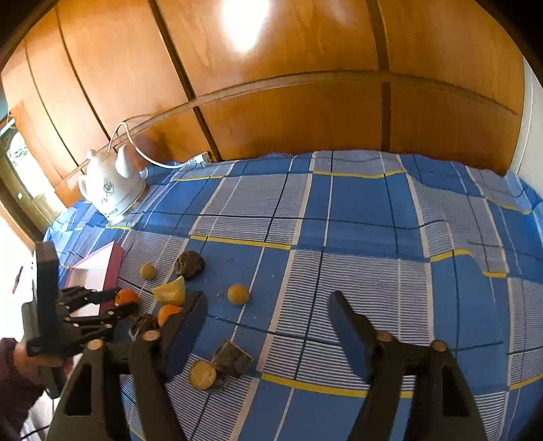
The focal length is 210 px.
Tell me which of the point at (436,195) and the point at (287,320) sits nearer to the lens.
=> The point at (287,320).
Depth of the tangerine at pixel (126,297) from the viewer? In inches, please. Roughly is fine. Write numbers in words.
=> Nine inches.
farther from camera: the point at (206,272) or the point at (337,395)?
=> The point at (206,272).
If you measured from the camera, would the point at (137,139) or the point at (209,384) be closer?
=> The point at (209,384).
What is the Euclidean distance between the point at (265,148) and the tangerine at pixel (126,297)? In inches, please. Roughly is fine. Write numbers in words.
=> Sixteen inches.
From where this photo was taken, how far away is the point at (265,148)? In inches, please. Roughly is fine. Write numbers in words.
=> Seventeen inches.
